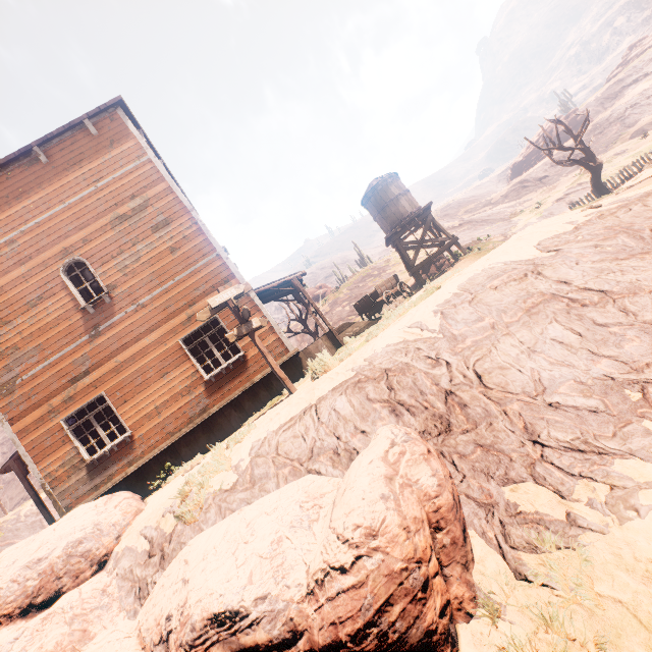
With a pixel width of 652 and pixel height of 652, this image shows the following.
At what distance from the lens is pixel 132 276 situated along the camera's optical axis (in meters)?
10.2

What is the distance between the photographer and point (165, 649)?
11.0 ft

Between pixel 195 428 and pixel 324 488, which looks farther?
pixel 195 428

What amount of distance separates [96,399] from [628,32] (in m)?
113

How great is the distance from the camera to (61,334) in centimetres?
986

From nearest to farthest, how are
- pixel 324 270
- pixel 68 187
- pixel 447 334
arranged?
pixel 447 334, pixel 68 187, pixel 324 270

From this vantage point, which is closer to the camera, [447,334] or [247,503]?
[247,503]

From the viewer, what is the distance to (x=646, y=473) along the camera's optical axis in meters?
3.02

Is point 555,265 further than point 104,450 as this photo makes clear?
No

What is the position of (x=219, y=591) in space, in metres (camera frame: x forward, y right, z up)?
(3.14, -1.03, -2.56)

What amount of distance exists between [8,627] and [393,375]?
624 centimetres

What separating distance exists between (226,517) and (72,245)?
33.3 feet

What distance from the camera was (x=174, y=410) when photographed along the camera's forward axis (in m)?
9.84

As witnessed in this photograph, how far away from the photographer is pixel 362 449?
173 inches

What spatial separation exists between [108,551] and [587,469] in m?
6.75

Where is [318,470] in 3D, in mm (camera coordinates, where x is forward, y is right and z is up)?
(4445, -104, -1966)

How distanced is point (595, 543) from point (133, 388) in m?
10.7

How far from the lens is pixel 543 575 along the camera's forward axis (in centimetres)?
283

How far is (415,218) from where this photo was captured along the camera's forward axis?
17219mm

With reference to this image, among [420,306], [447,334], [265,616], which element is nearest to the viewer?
[265,616]

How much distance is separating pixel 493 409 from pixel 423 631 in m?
2.39

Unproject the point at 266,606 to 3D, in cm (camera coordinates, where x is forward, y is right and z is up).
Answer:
(287, -52, -247)

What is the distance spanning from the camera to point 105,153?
10664mm
